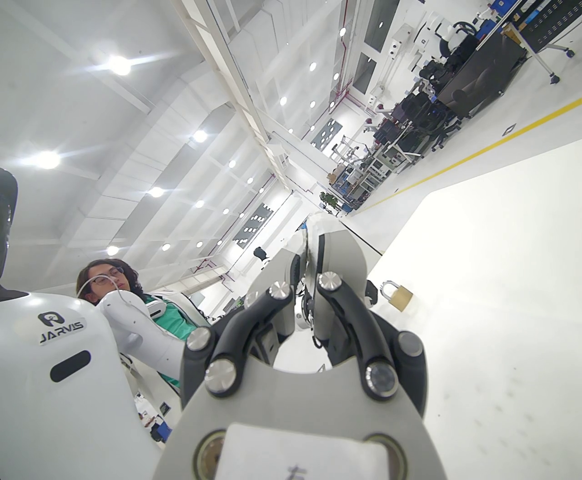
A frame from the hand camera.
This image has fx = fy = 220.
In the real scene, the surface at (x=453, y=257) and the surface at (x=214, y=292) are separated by 6.51 m, point to point.
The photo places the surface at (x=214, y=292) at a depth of 6.09 m.
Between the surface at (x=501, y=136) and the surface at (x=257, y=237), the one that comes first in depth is the surface at (x=501, y=136).
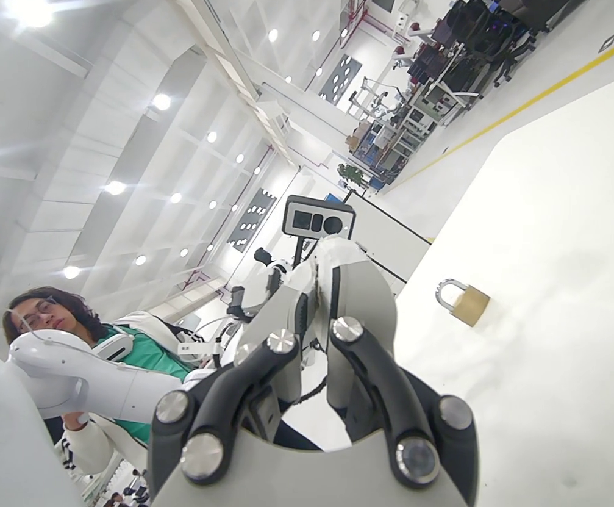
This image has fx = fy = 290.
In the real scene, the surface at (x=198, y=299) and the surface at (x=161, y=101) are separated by 4.11 m, point to point.
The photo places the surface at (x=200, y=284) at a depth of 6.59 m.
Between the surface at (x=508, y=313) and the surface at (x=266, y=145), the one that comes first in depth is the surface at (x=508, y=313).
